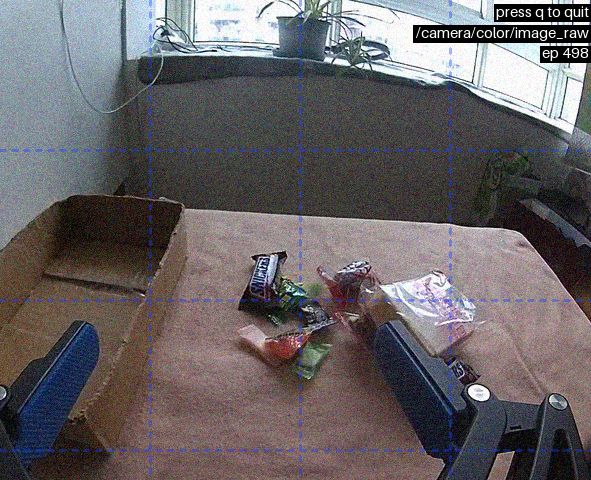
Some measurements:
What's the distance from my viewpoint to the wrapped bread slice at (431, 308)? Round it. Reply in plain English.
About 28 cm from the camera.
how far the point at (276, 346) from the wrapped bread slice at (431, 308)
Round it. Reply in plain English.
I'd say 14 cm.
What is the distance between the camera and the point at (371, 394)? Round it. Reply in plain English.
I'd say 25 cm.
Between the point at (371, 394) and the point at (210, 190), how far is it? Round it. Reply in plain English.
Somewhere around 75 cm.
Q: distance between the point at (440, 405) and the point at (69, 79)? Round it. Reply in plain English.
It comes to 65 cm.
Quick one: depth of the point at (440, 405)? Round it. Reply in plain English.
7 cm from the camera.
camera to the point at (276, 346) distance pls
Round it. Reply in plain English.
Approximately 27 cm.
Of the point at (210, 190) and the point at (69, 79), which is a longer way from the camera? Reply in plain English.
The point at (210, 190) is more distant.
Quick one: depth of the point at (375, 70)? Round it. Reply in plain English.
Roughly 77 cm from the viewpoint.
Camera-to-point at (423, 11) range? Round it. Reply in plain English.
I'd say 130 cm.
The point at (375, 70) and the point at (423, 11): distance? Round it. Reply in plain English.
It's about 100 cm.
